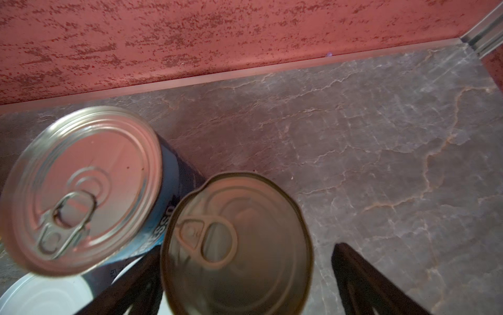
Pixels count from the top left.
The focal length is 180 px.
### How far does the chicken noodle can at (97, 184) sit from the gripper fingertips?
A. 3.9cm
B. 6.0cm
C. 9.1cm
C

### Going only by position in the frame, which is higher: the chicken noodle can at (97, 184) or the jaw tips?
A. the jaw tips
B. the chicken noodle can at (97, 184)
B

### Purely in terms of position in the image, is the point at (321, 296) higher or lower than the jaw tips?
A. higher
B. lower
B

